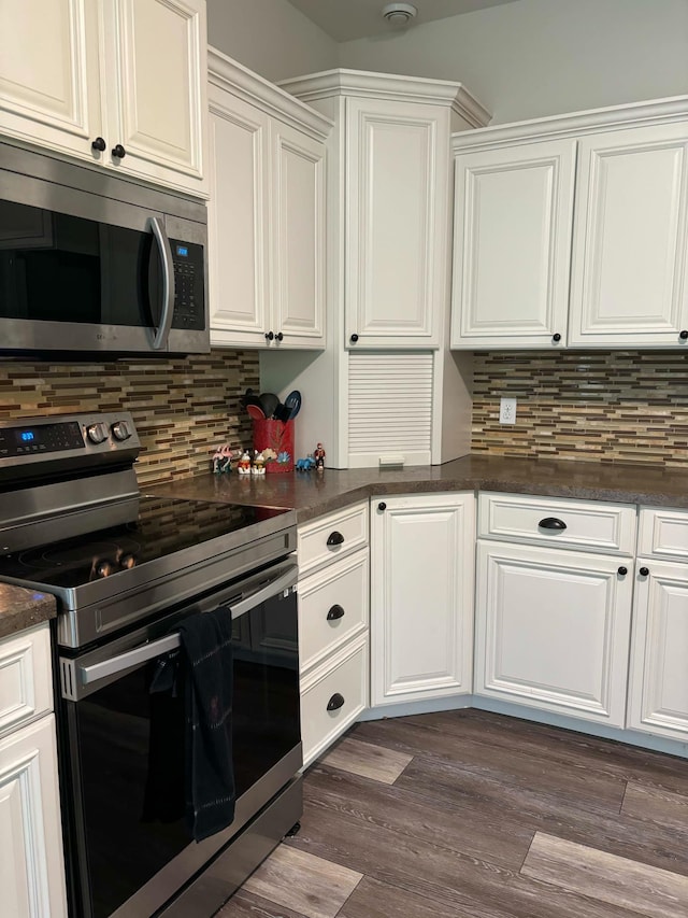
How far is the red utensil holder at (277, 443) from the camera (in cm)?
259.2
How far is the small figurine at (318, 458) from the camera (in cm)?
265.2
